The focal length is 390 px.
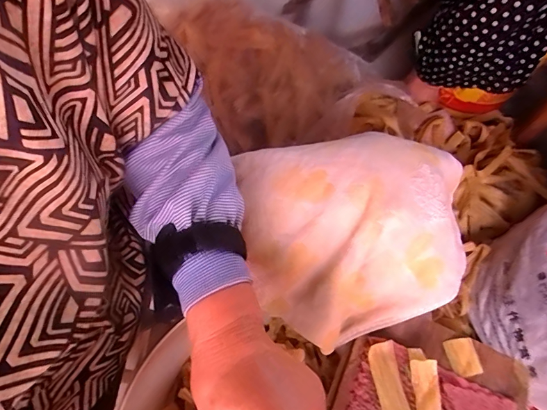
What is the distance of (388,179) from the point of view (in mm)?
322

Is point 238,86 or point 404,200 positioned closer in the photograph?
point 404,200

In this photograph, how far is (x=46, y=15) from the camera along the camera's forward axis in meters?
0.189

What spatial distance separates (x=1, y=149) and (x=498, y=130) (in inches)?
34.51

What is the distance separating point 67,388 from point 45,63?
0.796ft

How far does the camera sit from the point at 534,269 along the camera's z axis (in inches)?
21.98

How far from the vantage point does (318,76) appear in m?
0.688

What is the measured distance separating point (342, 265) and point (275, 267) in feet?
0.205

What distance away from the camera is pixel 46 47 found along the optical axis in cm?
20.0

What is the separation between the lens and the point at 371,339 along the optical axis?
37.0 centimetres

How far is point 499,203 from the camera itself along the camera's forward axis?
2.374ft

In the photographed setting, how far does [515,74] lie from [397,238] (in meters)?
0.511

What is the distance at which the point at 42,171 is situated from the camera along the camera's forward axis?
206mm

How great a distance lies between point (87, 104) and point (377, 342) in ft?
1.022

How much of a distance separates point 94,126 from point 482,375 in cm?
39.4

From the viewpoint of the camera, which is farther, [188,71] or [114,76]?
[188,71]

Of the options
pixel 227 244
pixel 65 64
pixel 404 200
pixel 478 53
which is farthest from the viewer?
pixel 478 53

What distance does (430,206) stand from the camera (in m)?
0.326

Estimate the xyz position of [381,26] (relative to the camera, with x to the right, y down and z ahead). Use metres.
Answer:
(0.268, -0.443, 0.984)

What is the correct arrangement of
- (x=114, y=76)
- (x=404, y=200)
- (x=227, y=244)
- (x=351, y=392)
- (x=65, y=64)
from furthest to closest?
1. (x=351, y=392)
2. (x=404, y=200)
3. (x=227, y=244)
4. (x=114, y=76)
5. (x=65, y=64)

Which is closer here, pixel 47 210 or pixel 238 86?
pixel 47 210

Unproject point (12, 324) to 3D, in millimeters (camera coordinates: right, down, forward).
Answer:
(-148, 67, 214)

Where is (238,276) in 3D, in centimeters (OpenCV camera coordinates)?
(-2.6, 5.2, 28.0)
